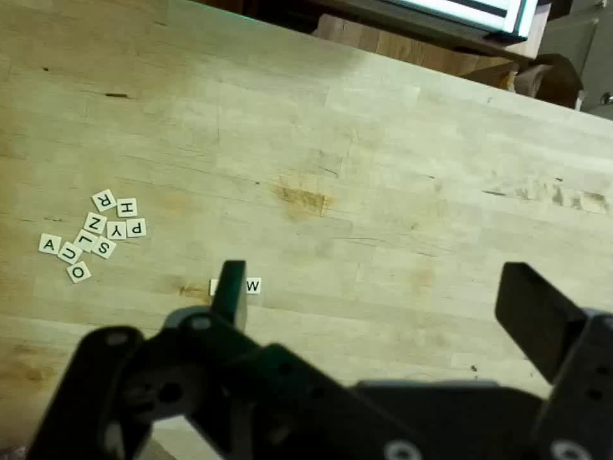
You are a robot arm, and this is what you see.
Query: What's the depth to the bench at (x=265, y=153), in mm? Just the number.
Result: 505
Query: what is distance of the spot at pixel (x=113, y=227) to the camera
Answer in mm. Just the number.
Result: 478
Query: Estimate the camera's range to the spot at pixel (x=271, y=374). Answer in mm. Just the number.
Result: 89
